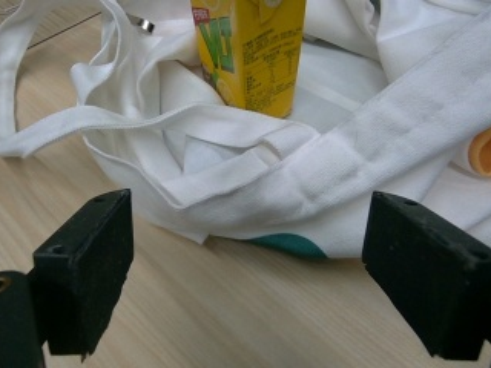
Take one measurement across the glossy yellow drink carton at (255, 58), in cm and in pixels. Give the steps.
Actual size ≈ 6.5 cm
Opposite edges: (201, 58), (298, 58)
Size in pixels = 298 − 201 = 97 px
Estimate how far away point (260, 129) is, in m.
0.181
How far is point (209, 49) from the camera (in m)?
0.210
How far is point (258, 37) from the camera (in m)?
0.174
